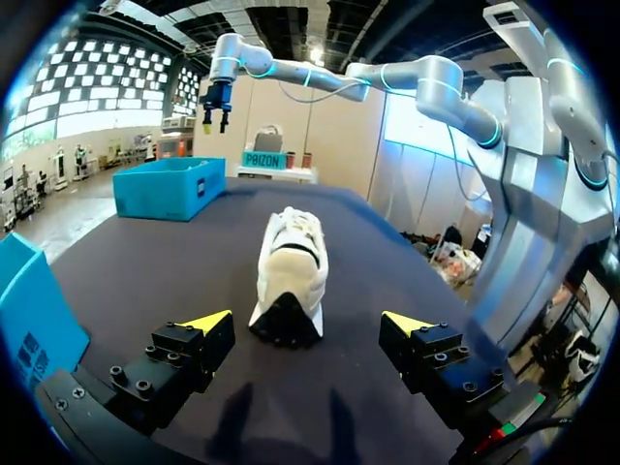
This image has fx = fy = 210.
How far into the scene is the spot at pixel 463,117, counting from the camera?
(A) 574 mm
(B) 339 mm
B
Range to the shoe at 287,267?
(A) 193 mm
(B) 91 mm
A
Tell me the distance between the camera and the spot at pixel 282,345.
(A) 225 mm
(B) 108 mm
A
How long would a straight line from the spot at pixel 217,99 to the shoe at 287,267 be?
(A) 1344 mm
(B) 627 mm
B
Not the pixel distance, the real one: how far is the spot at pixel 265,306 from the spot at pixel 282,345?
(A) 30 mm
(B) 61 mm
B
